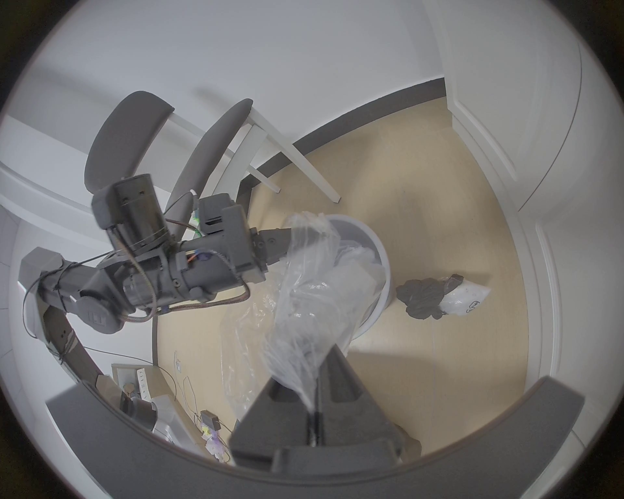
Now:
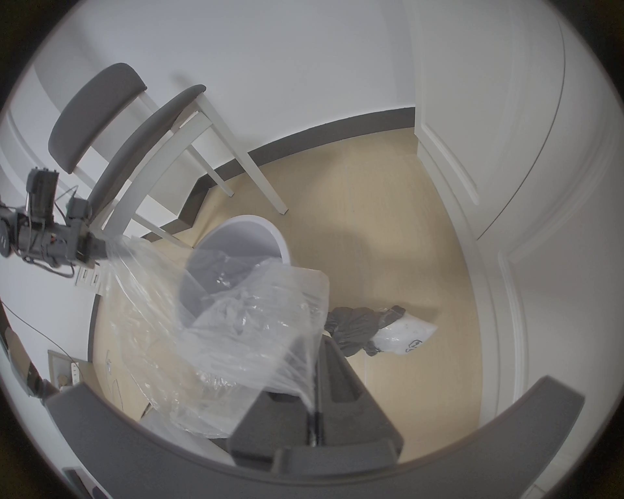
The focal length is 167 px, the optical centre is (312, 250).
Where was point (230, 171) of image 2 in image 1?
[270, 169]
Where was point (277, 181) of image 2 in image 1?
[322, 171]
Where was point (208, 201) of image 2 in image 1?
[255, 200]
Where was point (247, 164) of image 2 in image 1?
[304, 164]
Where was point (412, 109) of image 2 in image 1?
[441, 81]
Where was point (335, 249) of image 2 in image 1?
[394, 229]
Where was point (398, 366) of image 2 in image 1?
[460, 326]
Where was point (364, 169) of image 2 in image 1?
[405, 148]
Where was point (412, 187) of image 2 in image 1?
[454, 162]
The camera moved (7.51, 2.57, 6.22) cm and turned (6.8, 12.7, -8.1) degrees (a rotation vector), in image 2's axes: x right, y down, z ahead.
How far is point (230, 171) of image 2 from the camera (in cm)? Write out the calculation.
Same point in image 1: (270, 169)
Lens distortion: too large to triangulate
Depth by eye ≈ 79.4 cm
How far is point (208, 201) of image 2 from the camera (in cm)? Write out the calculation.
Same point in image 1: (255, 200)
Lens distortion: too large to triangulate
Depth by eye ≈ 81.9 cm
